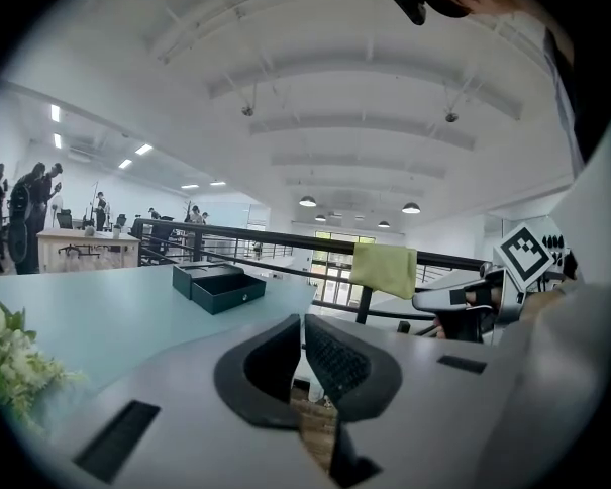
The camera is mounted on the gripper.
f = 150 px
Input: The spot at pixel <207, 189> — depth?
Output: 4.85 m
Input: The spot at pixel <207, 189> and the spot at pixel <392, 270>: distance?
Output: 6.16 m
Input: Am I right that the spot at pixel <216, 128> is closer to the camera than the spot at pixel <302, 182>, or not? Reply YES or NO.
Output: YES
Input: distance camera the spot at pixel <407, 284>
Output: 0.76 m
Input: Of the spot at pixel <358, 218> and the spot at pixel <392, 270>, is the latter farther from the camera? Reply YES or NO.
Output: NO
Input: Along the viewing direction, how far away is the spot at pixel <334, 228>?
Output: 6.65 m
